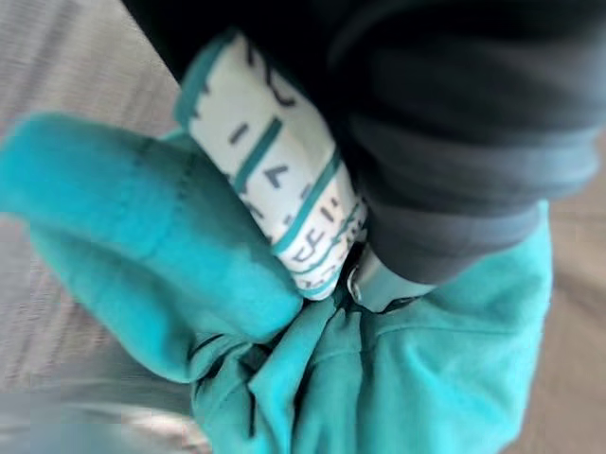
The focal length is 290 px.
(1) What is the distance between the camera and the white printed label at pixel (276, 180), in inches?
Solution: 2.4
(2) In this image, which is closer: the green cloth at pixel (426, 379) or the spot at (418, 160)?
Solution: spot at (418, 160)
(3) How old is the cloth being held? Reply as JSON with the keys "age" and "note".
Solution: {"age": null, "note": "The cloth's age can't be told from the photo."}
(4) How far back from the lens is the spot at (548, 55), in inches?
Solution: 1.6
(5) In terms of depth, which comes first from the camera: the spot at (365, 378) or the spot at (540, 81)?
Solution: spot at (540, 81)
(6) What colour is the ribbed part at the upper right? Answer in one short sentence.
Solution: The ribbed part is black or very dark grey.
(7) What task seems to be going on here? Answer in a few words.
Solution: Gripping or picking up a cloth
